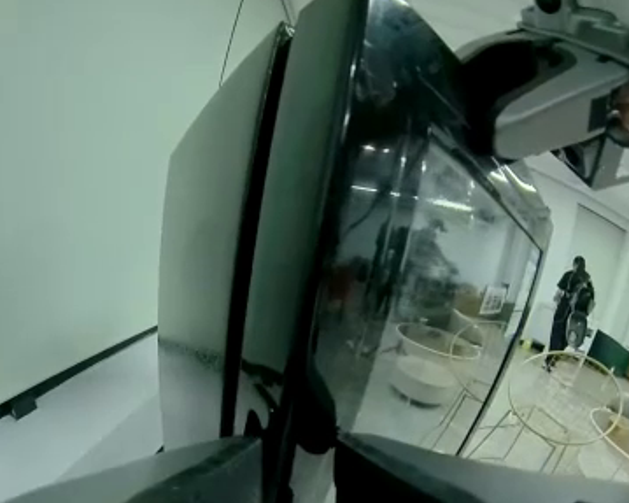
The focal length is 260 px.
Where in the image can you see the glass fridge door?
[440,290]

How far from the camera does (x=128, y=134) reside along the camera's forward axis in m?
0.692

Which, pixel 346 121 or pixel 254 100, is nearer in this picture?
pixel 346 121

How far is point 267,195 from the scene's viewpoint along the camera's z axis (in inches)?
4.19

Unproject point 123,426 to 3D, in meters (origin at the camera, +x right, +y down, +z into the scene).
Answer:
(-0.540, 0.474, 0.529)

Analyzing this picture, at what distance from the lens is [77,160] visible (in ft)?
1.746

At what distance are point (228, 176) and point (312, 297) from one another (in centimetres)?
8.4

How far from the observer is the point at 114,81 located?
1.938 feet

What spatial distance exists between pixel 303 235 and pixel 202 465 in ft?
0.257

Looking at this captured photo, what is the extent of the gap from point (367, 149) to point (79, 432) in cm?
87.6

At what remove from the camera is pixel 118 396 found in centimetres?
61.4

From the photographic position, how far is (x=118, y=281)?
0.724 metres

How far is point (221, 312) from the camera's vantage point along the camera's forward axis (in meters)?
0.123

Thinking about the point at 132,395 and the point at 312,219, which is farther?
the point at 132,395

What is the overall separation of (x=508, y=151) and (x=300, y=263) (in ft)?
0.385

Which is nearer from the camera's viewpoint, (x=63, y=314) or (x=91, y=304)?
(x=63, y=314)

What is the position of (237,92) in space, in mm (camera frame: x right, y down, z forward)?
(-41, -90, 138)

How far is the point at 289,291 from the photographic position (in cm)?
9.0
